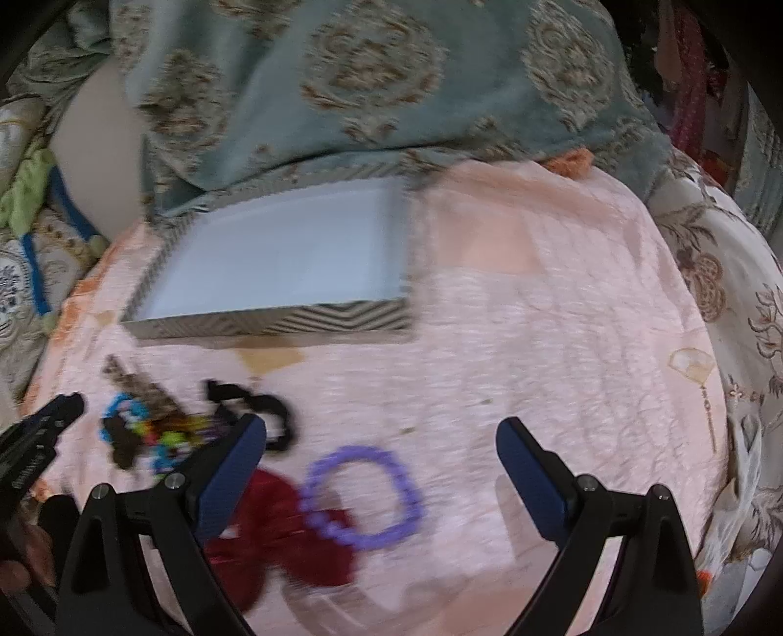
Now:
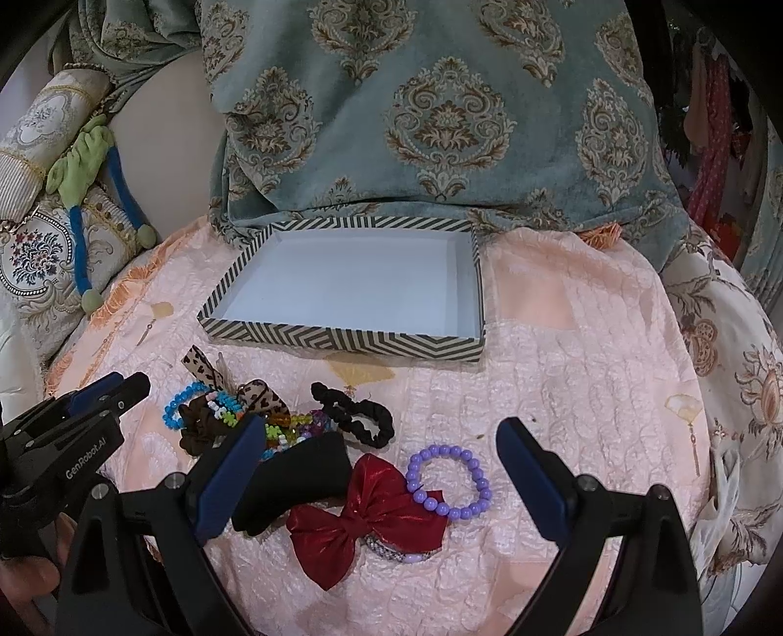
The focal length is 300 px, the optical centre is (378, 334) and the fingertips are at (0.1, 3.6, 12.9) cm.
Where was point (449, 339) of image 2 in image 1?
[358, 305]
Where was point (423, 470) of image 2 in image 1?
[329, 481]
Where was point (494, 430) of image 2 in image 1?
[431, 420]
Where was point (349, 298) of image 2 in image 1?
[265, 271]
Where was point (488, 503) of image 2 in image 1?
[419, 523]
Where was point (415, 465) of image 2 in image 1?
[317, 474]
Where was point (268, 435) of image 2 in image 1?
[170, 444]
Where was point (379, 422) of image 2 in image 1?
[285, 419]
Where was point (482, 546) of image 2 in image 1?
[412, 578]
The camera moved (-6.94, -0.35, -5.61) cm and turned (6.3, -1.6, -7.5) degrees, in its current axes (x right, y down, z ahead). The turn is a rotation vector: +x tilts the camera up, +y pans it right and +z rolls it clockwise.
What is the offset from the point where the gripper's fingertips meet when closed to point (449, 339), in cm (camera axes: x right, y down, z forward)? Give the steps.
In image 1: (358, 305)
Lens distortion: small
Corrected for the turn = (358, 305) rotated by (-6.3, 1.6, 7.5) degrees = (368, 336)
Parallax in x = 368 - 449 = -81 px
Pixels from centre = 368 - 378 = -10 px
Depth = (focal length * move right - pixels from centre * move ahead) / parallax = (300 * (-6.94) - (-10) * (-5.61)) / (-81) = (-2082 - 56.1) / (-81) = -2138.1 / (-81) = 26.4 cm
Right of the camera = (x - centre x) * depth / focal length = (449 - 378) * 26.4 / 300 = 6.2 cm
Down from the camera = (y - centre y) * depth / focal length = (339 - 334) * 26.4 / 300 = 0.4 cm
From the fingertips = (right, down, depth) - fingertips = (6.2, 0.4, 26.4) - (0.1, 3.6, 12.9) = (6.1, -3.2, 13.5) cm
Is that point where the fingertips would close? no
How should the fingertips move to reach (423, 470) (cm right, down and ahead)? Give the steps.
In image 1: (329, 481)
Lens distortion: too large to triangulate
Depth ≈ 21.3 cm
Right of the camera ≈ 3.5 cm
Down from the camera ≈ 10.6 cm
From the fingertips = (right, down, depth) - fingertips = (3.5, 10.6, 21.3) - (0.1, 3.6, 12.9) = (3.4, 7.0, 8.4) cm
Is that point where the fingertips would close? no
